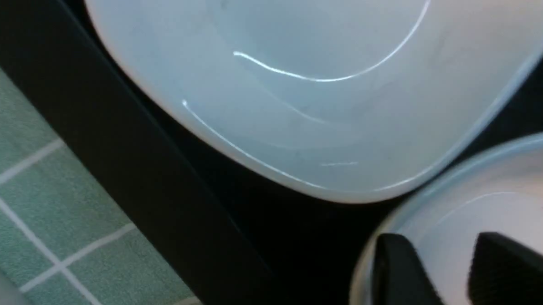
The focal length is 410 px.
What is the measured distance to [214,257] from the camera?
13.3 cm

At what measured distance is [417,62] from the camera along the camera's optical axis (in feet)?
0.459

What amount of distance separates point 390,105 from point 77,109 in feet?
0.320

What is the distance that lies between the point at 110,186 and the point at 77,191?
37 mm

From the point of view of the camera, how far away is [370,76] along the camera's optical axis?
141 mm

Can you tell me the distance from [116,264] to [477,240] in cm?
12.9

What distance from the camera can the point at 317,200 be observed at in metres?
0.155

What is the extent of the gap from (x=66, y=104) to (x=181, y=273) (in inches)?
2.42

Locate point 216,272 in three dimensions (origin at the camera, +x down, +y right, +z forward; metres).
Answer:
(0.039, -0.018, 0.134)

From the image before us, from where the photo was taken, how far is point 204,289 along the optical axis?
0.444 ft

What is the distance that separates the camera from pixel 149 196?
4.91 inches

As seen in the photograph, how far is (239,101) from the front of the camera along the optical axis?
13.5 cm

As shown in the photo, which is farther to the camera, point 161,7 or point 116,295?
point 116,295

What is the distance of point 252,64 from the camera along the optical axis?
13.7 cm

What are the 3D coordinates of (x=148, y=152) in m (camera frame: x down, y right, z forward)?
(0.000, -0.036, 0.122)

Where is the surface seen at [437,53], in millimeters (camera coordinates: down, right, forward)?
(-34, 56, 140)

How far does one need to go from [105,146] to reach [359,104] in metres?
0.082

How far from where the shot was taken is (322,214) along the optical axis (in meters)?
0.156

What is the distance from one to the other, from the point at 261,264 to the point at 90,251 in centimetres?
7.1
